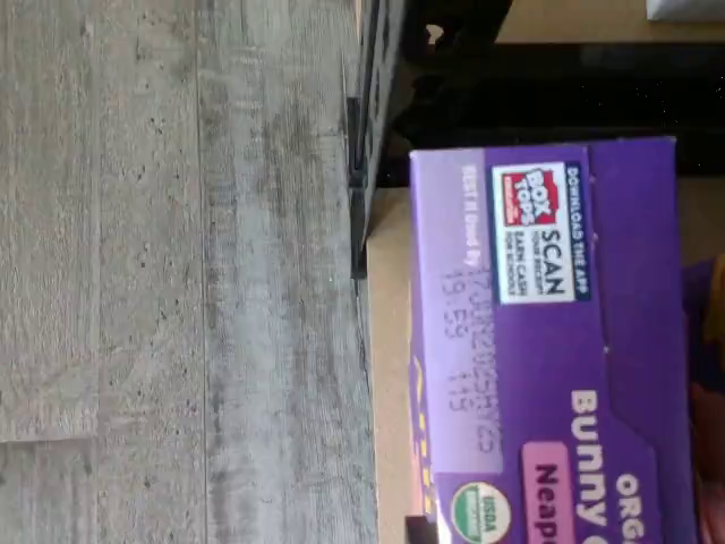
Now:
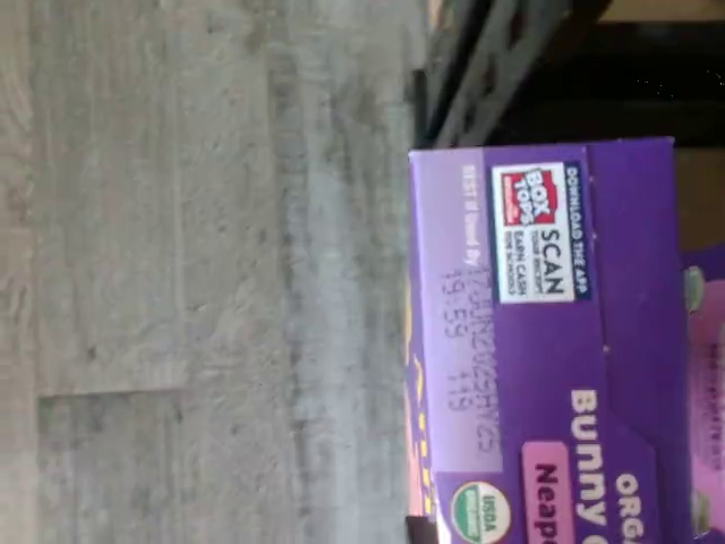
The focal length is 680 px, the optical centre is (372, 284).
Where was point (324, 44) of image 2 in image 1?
[257, 73]
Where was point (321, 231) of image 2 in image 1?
[249, 267]
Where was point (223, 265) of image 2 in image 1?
[142, 303]
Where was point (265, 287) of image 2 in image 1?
[187, 326]
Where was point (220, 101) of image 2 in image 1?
[145, 131]
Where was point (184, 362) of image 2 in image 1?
[95, 407]
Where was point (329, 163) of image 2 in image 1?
[259, 195]
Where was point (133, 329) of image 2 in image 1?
[42, 371]
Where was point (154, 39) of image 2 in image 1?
[79, 67]
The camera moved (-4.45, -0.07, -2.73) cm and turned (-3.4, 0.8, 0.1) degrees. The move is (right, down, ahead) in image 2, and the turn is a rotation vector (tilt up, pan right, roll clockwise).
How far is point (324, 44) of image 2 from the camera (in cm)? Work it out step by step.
Match in image 1: (257, 73)
Lens distortion: small
Corrected for the turn = (257, 73) rotated by (3.4, -0.8, -0.1) degrees = (244, 28)
Disparity in x = 244 − 324 = -80 px
Pixels from centre = 244 − 372 = -128 px
Depth = (focal length × move right − pixels from centre × move ahead) ÷ disparity = (680 × (-4.45) − (-128) × (-2.73)) ÷ (-80) = (-3026 − 349.44) ÷ (-80) = -3375.44 ÷ (-80) = 42.2 cm
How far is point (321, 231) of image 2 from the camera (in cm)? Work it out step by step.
Match in image 1: (249, 267)
Lens distortion: small
Corrected for the turn = (249, 267) rotated by (3.4, -0.8, -0.1) degrees = (239, 227)
Disparity in x = 239 − 321 = -82 px
Pixels from centre = 239 − 372 = -133 px
Depth = (focal length × move right − pixels from centre × move ahead) ÷ disparity = (680 × (-4.45) − (-133) × (-2.73)) ÷ (-82) = (-3026 − 363.09) ÷ (-82) = -3389.09 ÷ (-82) = 41.3 cm
